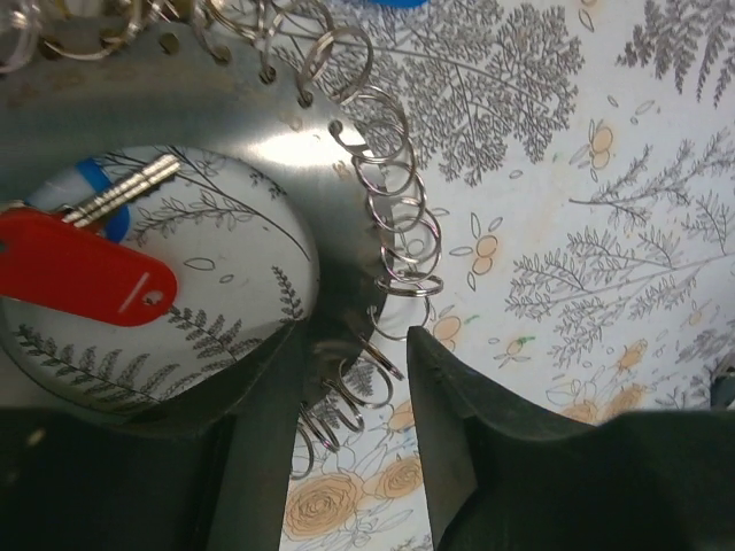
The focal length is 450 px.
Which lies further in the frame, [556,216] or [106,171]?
[556,216]

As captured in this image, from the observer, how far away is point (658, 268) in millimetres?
222

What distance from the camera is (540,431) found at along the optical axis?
2.57 inches

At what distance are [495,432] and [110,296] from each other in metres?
0.105

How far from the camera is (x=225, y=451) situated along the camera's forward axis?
64 mm

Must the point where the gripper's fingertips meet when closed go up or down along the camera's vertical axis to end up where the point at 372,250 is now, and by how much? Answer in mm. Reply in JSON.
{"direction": "up", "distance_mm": 28}

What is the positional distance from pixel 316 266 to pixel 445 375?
66mm

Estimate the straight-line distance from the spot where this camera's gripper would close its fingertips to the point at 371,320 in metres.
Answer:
0.016

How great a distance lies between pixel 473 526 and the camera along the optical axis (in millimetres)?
67

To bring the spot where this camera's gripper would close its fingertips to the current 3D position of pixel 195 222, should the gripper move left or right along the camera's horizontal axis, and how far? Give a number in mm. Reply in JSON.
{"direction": "left", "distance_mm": 45}

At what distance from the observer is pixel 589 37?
0.151 meters

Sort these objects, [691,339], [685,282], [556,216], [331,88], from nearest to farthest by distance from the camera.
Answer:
[331,88] → [556,216] → [685,282] → [691,339]

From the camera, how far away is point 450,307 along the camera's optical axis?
0.588 ft

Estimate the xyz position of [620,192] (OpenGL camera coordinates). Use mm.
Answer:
(111, 37, -189)

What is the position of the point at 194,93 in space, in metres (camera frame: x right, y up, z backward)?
(-0.040, 0.046, -0.111)

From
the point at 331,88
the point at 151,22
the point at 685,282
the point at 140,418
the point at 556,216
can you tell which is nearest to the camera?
the point at 140,418

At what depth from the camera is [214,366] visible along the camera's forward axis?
0.150m

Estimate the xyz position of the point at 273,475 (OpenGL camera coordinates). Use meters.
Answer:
(-0.019, -0.044, -0.099)

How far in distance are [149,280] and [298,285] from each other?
4.5cm

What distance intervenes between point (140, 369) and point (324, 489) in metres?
0.101

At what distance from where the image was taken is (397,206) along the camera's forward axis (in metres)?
0.151

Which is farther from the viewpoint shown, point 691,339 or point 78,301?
point 691,339

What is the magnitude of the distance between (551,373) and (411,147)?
5.70 inches

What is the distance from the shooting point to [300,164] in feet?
0.422

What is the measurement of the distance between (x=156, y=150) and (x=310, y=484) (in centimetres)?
14.7

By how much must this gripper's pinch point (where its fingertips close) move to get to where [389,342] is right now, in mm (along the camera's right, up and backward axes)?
(14, -6, -26)
